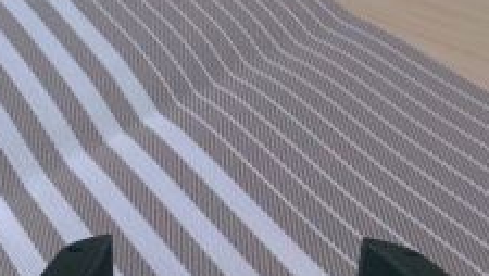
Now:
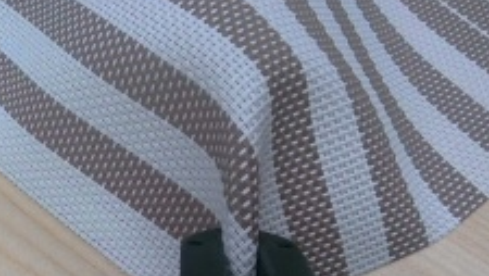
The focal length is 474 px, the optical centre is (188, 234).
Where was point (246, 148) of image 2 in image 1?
out of view
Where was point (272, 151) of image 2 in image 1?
out of view
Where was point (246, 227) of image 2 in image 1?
out of view
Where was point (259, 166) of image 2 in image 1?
out of view
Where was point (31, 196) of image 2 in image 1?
out of view
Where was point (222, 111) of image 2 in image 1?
out of view
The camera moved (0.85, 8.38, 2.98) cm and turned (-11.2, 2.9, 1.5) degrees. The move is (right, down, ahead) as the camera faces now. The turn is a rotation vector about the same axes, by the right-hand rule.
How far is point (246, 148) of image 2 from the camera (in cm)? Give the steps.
Match in image 1: out of view, so can't triangulate
Depth by eye: about 8.9 cm
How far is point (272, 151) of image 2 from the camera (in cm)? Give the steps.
Match in image 1: out of view, so can't triangulate
Depth by eye: about 9.6 cm
